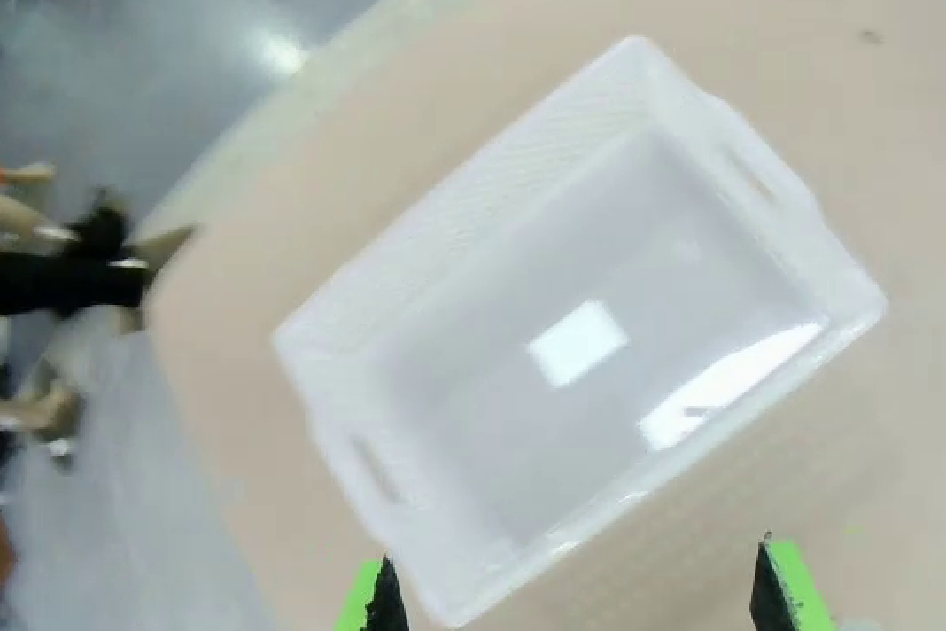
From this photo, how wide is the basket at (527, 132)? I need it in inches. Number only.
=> 8.4
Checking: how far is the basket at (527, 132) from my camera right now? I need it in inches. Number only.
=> 13.8
